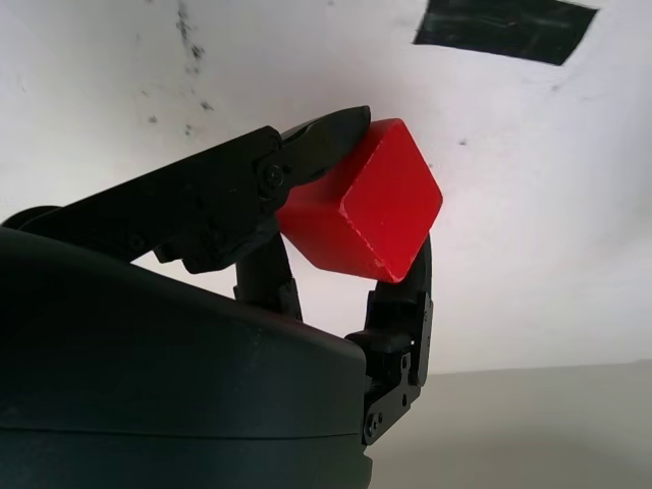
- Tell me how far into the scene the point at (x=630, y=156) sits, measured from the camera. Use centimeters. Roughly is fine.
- About 28 cm.
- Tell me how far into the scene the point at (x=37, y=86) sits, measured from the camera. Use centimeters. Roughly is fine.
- About 20 cm.
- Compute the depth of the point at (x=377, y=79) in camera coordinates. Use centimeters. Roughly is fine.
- About 21 cm.
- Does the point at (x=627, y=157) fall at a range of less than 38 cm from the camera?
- Yes.
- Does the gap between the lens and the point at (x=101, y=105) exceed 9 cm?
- Yes.
